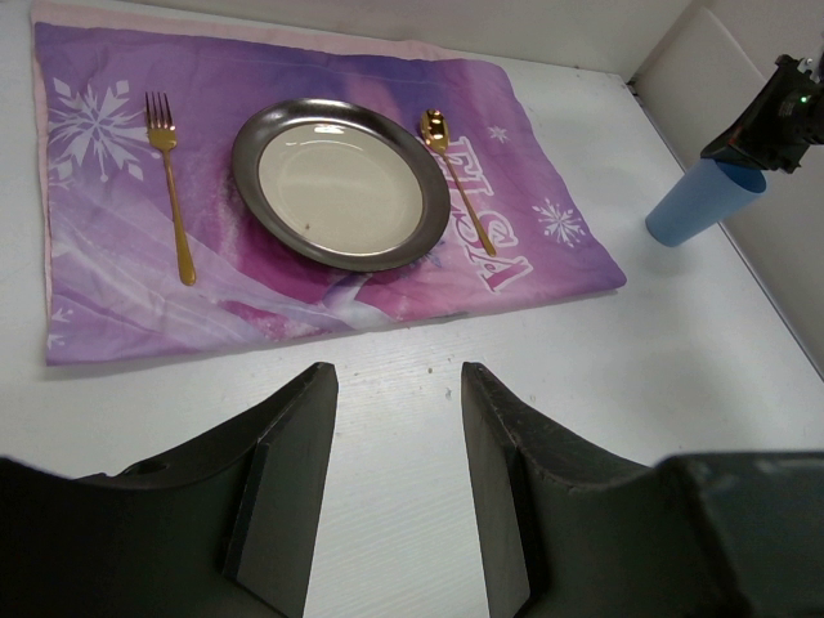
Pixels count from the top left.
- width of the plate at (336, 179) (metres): 0.22
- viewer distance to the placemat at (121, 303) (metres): 0.39
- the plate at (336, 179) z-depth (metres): 0.52
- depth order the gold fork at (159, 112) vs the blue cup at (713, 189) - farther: blue cup
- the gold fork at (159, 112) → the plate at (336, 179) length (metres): 0.18
